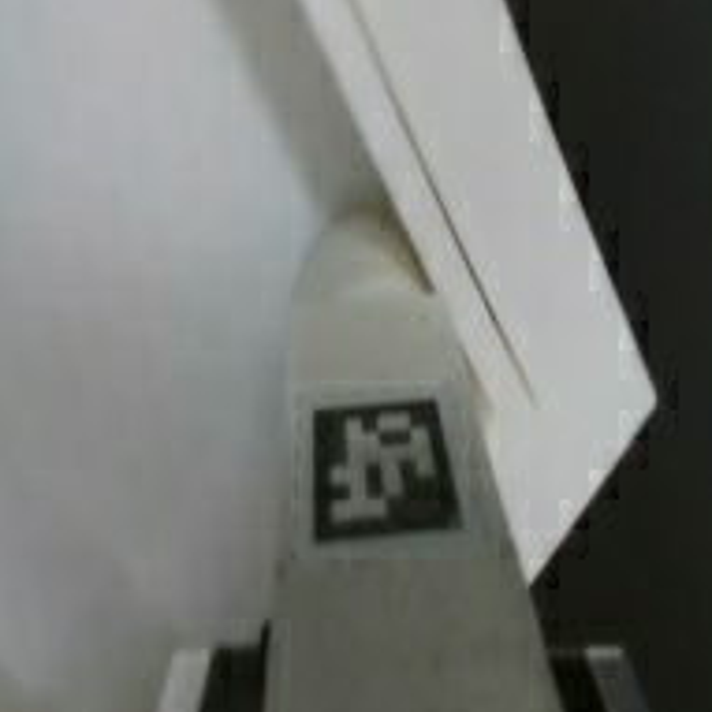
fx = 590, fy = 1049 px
<question>closest to cam between the leg at pixel (x=370, y=251) and the point at (x=643, y=225)?</question>
<answer>leg at pixel (x=370, y=251)</answer>
<question>closest to cam between the point at (x=173, y=475) and the point at (x=285, y=24)?</question>
<answer>point at (x=285, y=24)</answer>
<question>closest to cam between the point at (x=39, y=262) and the point at (x=680, y=311)?</question>
<answer>point at (x=39, y=262)</answer>
<question>closest to cam between the point at (x=669, y=583) and the tabletop at pixel (x=102, y=337)?</question>
<answer>tabletop at pixel (x=102, y=337)</answer>
<question>What depth would a depth sensor at the camera report for the point at (x=598, y=143) in inches?</question>
<answer>5.7</answer>
<question>what's the real distance the point at (x=680, y=311) to the point at (x=285, y=24)
Measure in inches.</question>
<answer>4.4</answer>
<question>Measure the point at (x=669, y=583) to the leg at pixel (x=370, y=251), straight line. Measure in inches.</question>
<answer>4.7</answer>
<question>Between the point at (x=643, y=225) and the tabletop at pixel (x=102, y=337), how far is it in inches?</question>
<answer>5.3</answer>
